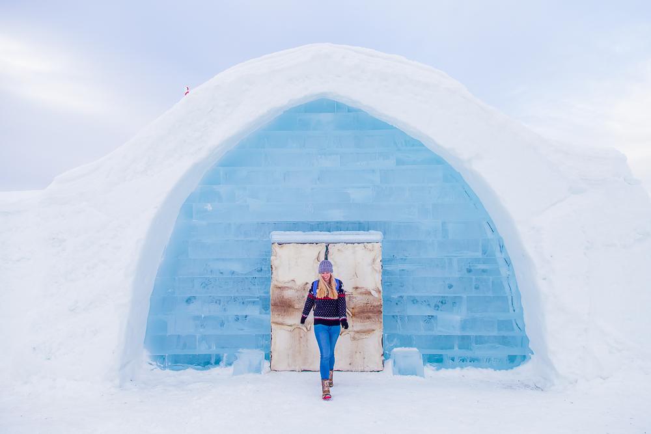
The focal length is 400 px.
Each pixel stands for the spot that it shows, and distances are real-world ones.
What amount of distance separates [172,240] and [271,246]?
4.68ft

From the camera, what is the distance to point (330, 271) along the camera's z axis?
15.0 feet

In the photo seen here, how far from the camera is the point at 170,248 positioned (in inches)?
225

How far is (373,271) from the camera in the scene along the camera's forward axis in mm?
5473

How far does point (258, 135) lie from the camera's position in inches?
229

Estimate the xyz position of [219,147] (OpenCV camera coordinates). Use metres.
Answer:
(-1.44, -0.95, 5.48)

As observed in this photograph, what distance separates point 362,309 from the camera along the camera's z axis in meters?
5.43

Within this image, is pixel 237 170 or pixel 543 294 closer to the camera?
pixel 543 294

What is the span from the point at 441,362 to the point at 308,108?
406 centimetres

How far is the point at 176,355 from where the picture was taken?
18.4 ft

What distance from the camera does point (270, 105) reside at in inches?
217

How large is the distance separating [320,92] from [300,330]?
3.29m

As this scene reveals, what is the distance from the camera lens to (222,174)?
5.80 metres

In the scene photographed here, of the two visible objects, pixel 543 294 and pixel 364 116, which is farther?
pixel 364 116

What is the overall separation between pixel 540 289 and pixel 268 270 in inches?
138

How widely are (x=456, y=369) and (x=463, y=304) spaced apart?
88cm

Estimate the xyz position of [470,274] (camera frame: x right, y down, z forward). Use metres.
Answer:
(2.02, 0.81, 5.59)

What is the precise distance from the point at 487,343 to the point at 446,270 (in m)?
1.14

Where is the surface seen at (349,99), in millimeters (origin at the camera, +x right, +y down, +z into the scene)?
(340, -1642, 5590)

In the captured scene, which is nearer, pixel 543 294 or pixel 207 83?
pixel 543 294

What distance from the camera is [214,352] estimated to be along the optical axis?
5594 millimetres
